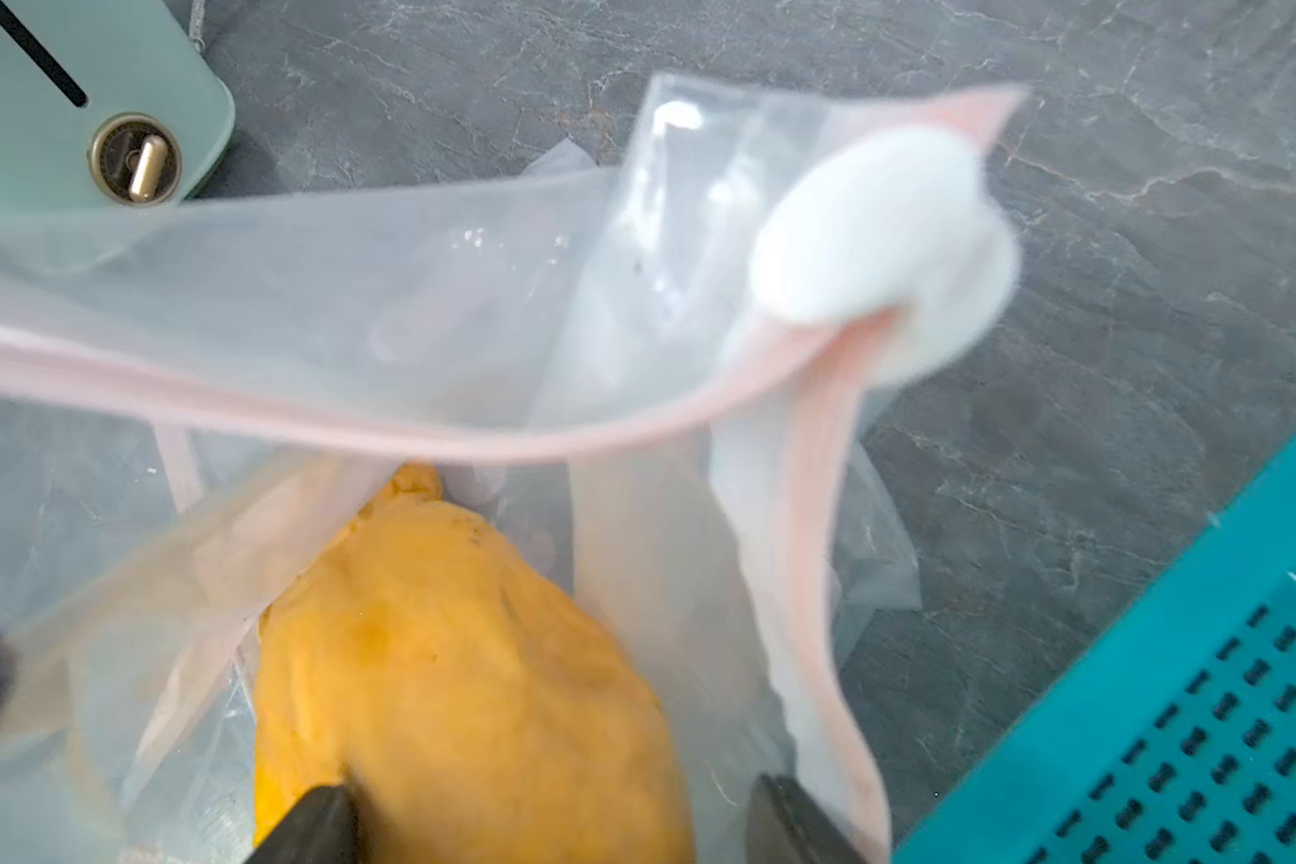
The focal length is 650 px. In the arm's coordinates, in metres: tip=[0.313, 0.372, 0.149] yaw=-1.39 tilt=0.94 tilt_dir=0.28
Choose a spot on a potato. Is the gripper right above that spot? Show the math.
Potato: pixel (474, 668)
Going straight down, the gripper lands at: (556, 812)
Offset right in the image ~ -0.010 m
Offset up in the image ~ 0.017 m
Image right, in the arm's axes = (cos(yaw), sin(yaw)) = (cos(-1.39), sin(-1.39)) = (0.180, -0.984)
Image up, in the arm's axes = (-sin(yaw), cos(yaw)) = (0.984, 0.180)
Move = offset right * image right + offset up * image up = -0.010 * (0.180, -0.984) + 0.017 * (0.984, 0.180) = (0.015, 0.013) m
New position = tip + move = (0.313, 0.372) + (0.015, 0.013) = (0.328, 0.385) m
Length of the move = sqrt(0.015**2 + 0.013**2) = 0.01985 m
Lined up (within 0.02 m)? 0.01985 < 0.02, so yes
